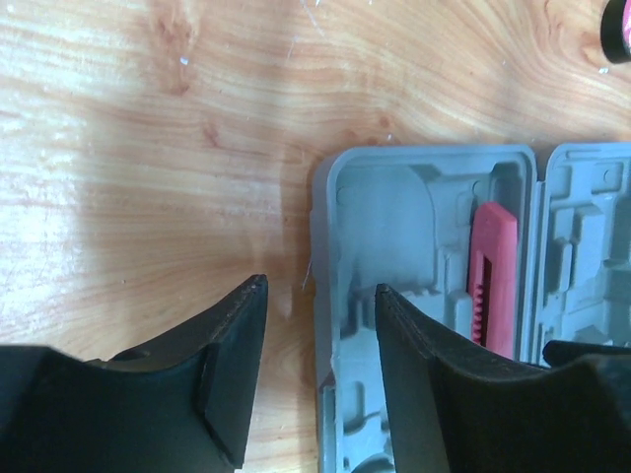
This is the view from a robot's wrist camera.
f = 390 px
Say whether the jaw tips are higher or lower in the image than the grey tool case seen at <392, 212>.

lower

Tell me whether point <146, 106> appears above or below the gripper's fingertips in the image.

above

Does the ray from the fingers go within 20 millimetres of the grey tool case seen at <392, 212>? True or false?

false

